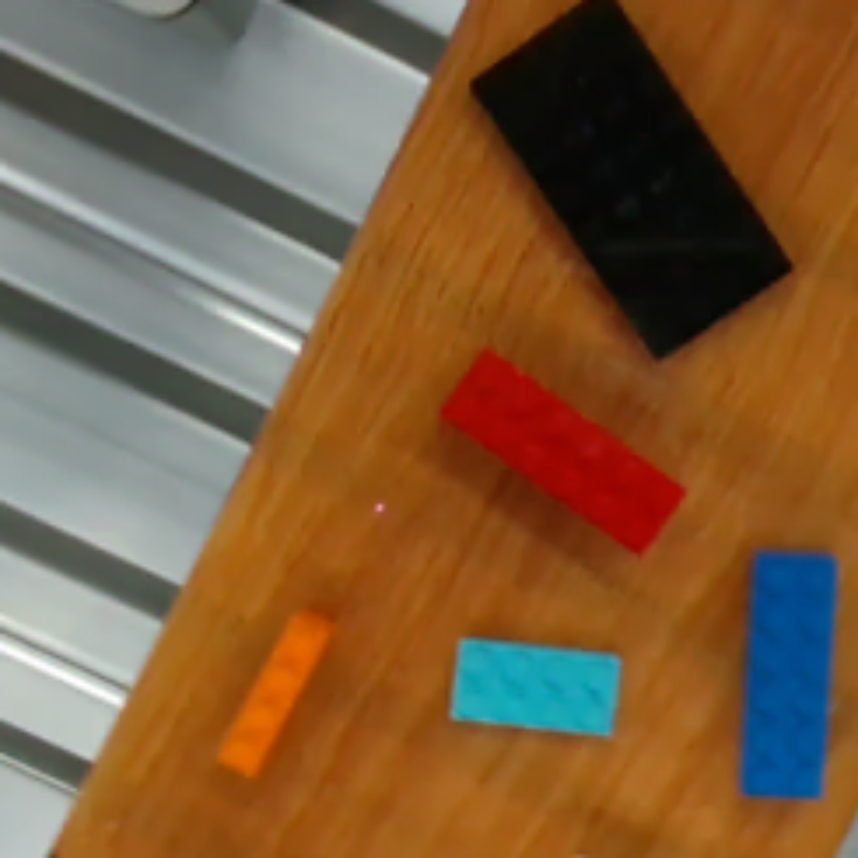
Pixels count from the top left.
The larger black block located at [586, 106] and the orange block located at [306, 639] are 11.5 cm apart.
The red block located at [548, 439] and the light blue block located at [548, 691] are 5.1 cm apart.
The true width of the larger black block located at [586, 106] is 3.1 cm.
